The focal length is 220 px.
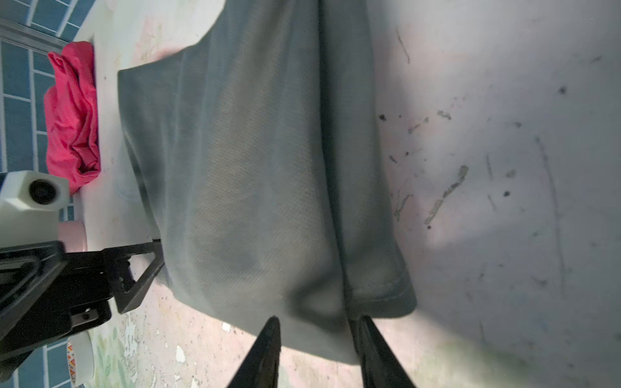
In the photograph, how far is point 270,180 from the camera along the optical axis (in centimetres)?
10.5

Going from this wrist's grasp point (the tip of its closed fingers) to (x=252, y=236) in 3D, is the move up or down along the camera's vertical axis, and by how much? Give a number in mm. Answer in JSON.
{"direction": "up", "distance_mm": 34}

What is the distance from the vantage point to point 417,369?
0.337 ft

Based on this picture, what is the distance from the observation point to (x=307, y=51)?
96mm

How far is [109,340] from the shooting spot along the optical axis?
0.376 metres

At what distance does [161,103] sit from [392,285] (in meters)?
0.250

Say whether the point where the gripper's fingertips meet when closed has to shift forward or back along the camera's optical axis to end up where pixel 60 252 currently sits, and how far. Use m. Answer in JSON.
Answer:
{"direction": "forward", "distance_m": 0.031}

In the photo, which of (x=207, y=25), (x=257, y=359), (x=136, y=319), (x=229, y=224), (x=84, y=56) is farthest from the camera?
(x=84, y=56)

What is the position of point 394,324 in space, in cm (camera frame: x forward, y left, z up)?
(10.8, -3.9, -5.7)

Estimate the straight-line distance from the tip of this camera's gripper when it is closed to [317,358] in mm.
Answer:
56

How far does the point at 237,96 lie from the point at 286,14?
0.042 metres

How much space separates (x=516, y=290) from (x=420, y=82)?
8.8cm

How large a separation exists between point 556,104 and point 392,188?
0.061m

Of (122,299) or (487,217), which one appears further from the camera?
(122,299)

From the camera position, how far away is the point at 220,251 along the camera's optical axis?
0.405ft

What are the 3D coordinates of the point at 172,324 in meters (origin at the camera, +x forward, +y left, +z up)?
(0.242, 0.159, -0.127)

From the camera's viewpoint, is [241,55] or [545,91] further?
[241,55]

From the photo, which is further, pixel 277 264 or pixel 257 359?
pixel 277 264

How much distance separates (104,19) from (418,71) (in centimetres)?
47.3

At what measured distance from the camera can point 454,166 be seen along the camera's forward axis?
0.093m

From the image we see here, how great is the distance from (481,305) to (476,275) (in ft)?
0.036

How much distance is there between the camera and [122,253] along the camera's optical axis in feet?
0.702

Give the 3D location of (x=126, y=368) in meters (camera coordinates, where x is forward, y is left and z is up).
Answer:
(0.333, 0.290, -0.237)

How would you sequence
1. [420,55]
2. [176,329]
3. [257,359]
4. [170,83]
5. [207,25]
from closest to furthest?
[257,359] < [420,55] < [207,25] < [170,83] < [176,329]

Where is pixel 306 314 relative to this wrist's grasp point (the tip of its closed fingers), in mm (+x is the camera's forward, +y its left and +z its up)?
(16, 4, -2)

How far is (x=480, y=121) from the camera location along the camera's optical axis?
3.44 inches

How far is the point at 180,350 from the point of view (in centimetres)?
23.5
